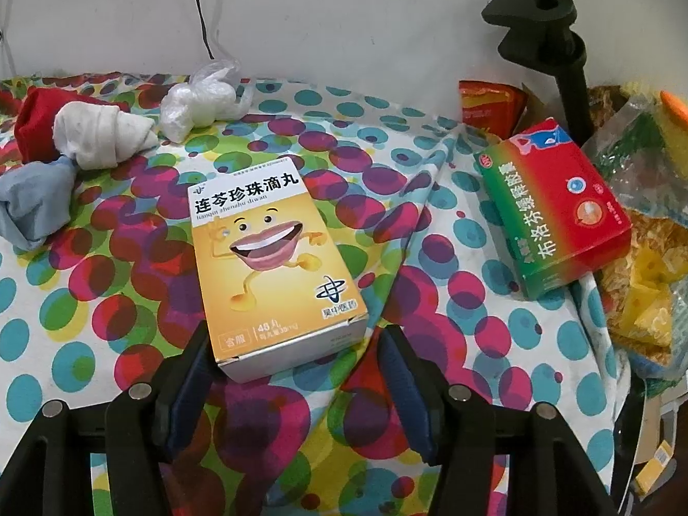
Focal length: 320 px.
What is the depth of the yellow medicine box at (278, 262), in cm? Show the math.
True span ~ 4.9 cm
Endpoints: (201, 289), (334, 244)
Span in the image = sqrt((334 - 201)**2 + (289 - 244)**2) = 140 px
Depth = focal length * true span / span in the image = 320 * 4.9 / 140 = 11.2 cm
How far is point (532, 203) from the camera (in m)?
0.146
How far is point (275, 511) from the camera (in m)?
0.082
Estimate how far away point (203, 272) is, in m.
0.110
